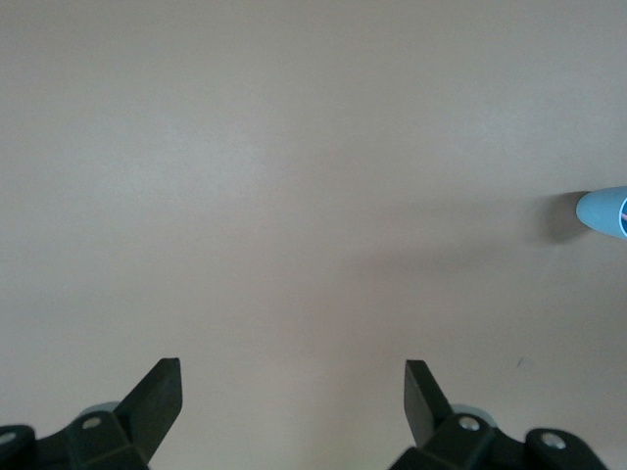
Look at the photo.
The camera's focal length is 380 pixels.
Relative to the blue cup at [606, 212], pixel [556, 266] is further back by 9 cm.
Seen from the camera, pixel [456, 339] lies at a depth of 62 cm.
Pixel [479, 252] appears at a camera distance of 60 cm.
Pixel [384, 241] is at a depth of 60 cm.
